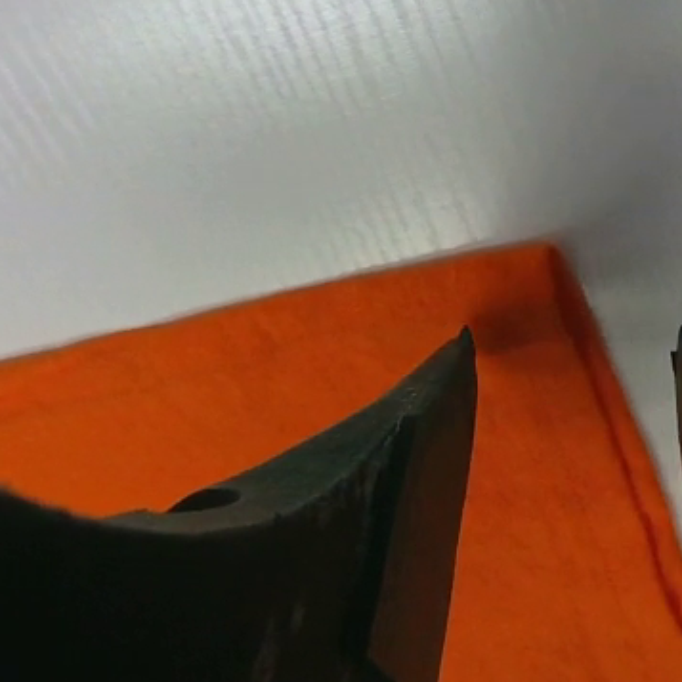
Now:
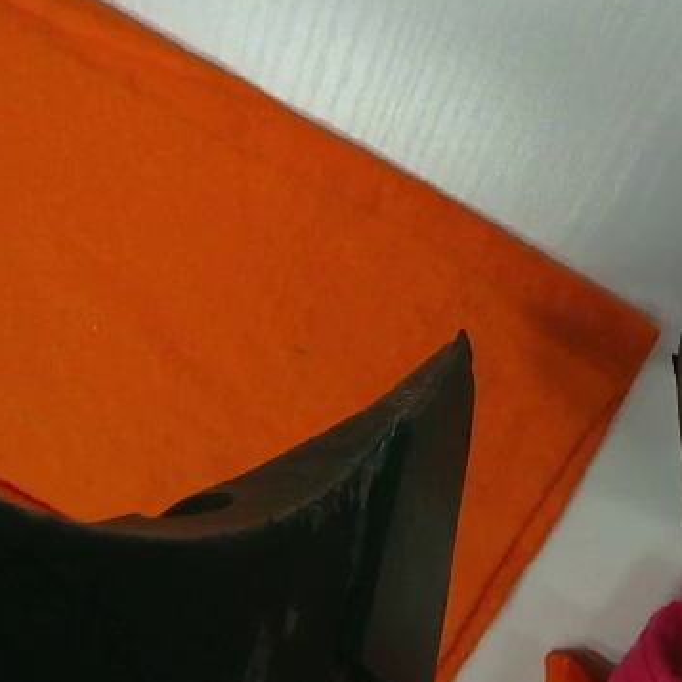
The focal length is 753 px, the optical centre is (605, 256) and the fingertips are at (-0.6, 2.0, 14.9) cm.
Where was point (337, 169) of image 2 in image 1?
[217, 338]
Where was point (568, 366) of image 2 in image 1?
[527, 353]
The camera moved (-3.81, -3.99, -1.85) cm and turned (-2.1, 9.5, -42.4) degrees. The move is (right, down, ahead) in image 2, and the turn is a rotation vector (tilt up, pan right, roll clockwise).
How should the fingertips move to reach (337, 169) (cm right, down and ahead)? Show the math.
In image 1: (217, 338)
Lens distortion: small
Corrected for the turn = (217, 338) rotated by (2.1, -9.5, 42.4) degrees = (115, -42)
Disparity in x = 115 − 337 = -222 px
Pixels from centre = 115 − 605 = -490 px
Depth = (focal length × move right − pixels from centre × move ahead) / disparity = (753 × (-3.81) − (-490) × (-1.85)) / (-222) = (-2868.93 − 906.5) / (-222) = -3775.43 / (-222) = 17.0 cm
Right of the camera = (x − centre x) × depth / focal length = (337 − 605) × 17.0 / 753 = -6.1 cm
Down from the camera = (y − centre y) × depth / focal length = (169 − 256) × 17.0 / 753 = -2.0 cm
From the fingertips = (right, down, depth) − fingertips = (-6.1, -2.0, 17.0) − (-0.6, 2.0, 14.9) = (-5.5, -4.0, 2.1) cm
Would closing now pinch that exact spot? no
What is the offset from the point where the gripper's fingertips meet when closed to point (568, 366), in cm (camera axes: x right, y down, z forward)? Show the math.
In image 1: (527, 353)
Lens distortion: small
Corrected for the turn = (527, 353) rotated by (2.1, -9.5, 42.4) degrees = (372, 205)
Disparity in x = 372 − 568 = -196 px
Pixels from centre = 372 − 605 = -233 px
Depth = (focal length × move right − pixels from centre × move ahead) / disparity = (753 × (-3.81) − (-233) × (-1.85)) / (-196) = (-2868.93 − 431.05) / (-196) = -3299.98 / (-196) = 16.8 cm
Right of the camera = (x − centre x) × depth / focal length = (568 − 605) × 16.8 / 753 = -0.8 cm
Down from the camera = (y − centre y) × depth / focal length = (366 − 256) × 16.8 / 753 = 2.5 cm
From the fingertips = (right, down, depth) − fingertips = (-0.8, 2.5, 16.8) − (-0.6, 2.0, 14.9) = (-0.2, 0.5, 1.9) cm
Would closing now pinch that exact spot? maybe
